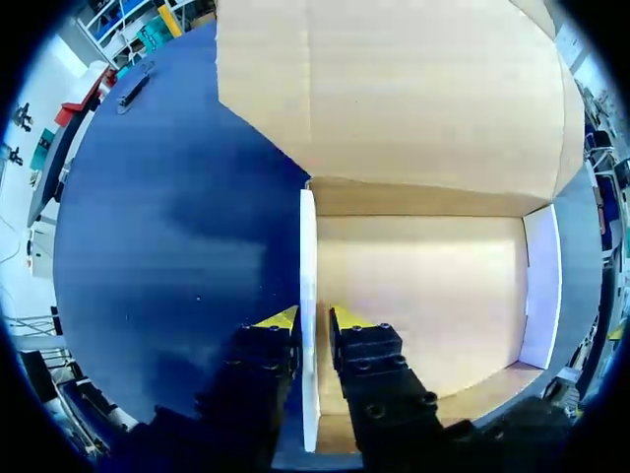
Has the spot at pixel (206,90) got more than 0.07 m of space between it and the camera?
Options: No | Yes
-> Yes
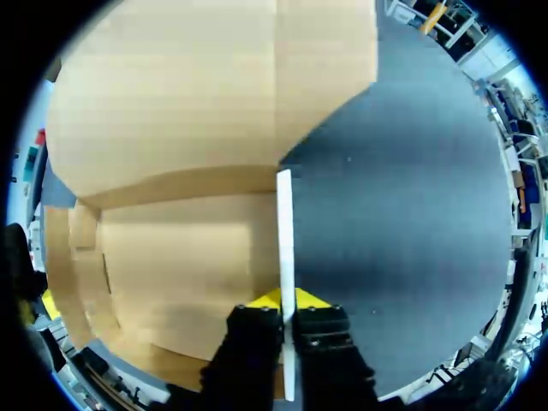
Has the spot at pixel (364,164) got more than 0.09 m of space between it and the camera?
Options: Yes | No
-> Yes
